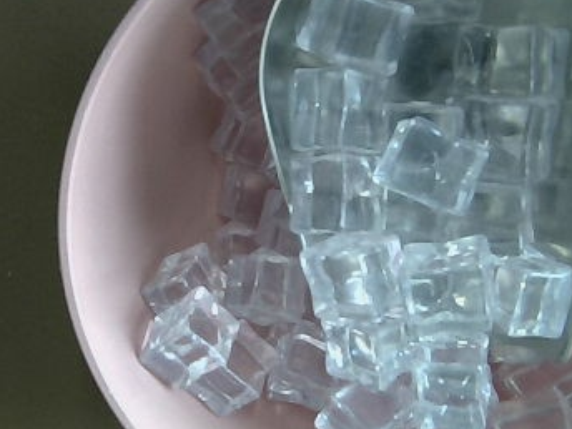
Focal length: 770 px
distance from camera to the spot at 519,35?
22.2 cm or so.
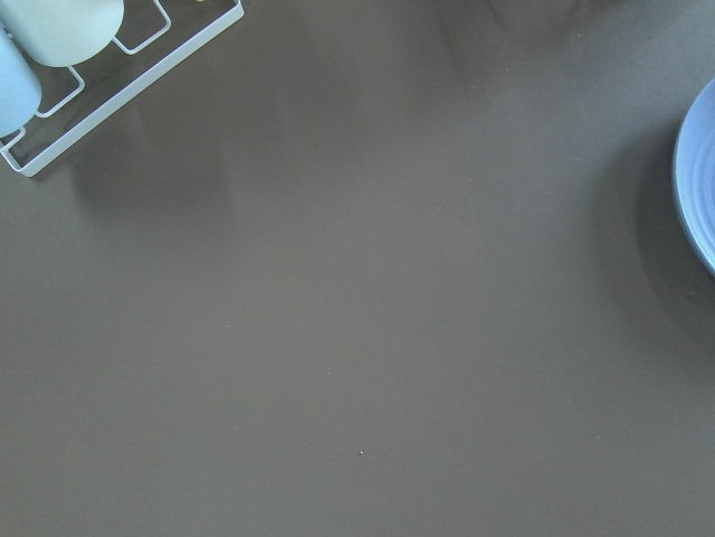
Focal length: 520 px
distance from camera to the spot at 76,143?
43.0 cm or so.
